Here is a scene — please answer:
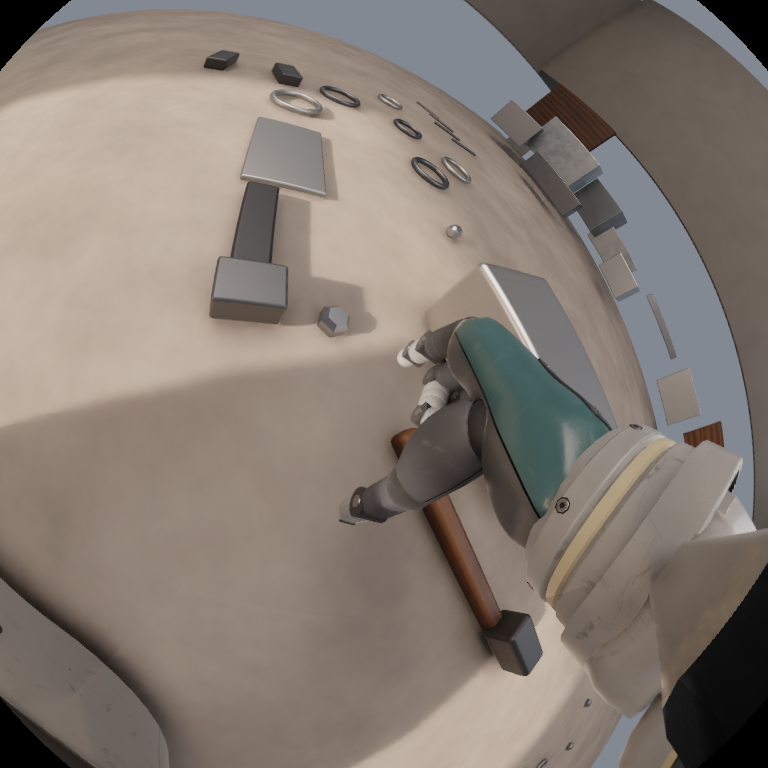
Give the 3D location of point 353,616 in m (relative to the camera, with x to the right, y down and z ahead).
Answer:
(-0.029, 0.221, 0.223)

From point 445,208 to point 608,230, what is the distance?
72.91 inches

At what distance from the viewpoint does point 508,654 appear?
0.24 meters

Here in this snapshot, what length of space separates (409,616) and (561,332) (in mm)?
407

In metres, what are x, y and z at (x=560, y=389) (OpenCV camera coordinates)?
(0.055, 0.002, 0.082)

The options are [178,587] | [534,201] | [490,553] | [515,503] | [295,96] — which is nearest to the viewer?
[515,503]

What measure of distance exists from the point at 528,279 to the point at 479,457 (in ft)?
1.23

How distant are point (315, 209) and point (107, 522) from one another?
42.7cm

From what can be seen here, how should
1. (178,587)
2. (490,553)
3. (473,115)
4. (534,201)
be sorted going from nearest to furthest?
(178,587), (490,553), (534,201), (473,115)

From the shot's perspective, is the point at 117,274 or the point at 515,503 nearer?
the point at 515,503

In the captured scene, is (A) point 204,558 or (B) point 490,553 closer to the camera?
(A) point 204,558

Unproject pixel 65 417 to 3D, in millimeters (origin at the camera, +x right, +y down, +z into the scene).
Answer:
(-258, 27, 141)

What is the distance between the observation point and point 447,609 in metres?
0.28

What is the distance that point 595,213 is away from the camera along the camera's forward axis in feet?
4.80

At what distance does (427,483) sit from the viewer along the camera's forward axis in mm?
106

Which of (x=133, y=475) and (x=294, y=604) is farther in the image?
(x=294, y=604)

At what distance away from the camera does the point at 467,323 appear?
0.424 ft

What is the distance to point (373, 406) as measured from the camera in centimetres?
31.3

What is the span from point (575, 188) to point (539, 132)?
0.49 meters

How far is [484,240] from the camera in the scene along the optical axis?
62.8 cm

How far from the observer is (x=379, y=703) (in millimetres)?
191

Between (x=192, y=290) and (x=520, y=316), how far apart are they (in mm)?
342

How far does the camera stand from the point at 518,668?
23.5cm
